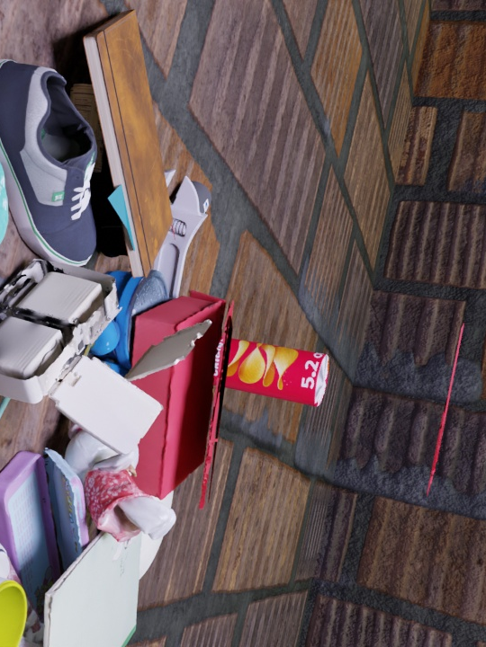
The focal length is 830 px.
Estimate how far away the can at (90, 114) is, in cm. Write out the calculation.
Opposite edges: (78, 83), (100, 172)
Actual size ≈ 8.9 cm
Size in pixels = √((100 − 78)² + (172 − 83)²) = 92 px
Distance = focal length × actual size ÷ size in pixels = 830 × 8.9 ÷ 92 = 80.3 cm
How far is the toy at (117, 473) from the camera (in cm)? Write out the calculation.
Opposite edges: (75, 419), (142, 532)
Actual size ≈ 13.5 cm
Size in pixels = √((142 − 75)² + (532 − 419)²) = 131 px
Distance = focal length × actual size ÷ size in pixels = 830 × 13.5 ÷ 131 = 85.5 cm
